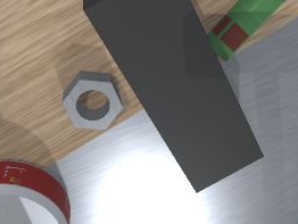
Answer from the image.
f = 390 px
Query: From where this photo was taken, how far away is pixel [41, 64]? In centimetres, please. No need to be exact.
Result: 25
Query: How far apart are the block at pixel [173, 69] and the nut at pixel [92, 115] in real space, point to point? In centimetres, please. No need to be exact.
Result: 7
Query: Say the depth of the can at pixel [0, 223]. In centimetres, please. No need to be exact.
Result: 25
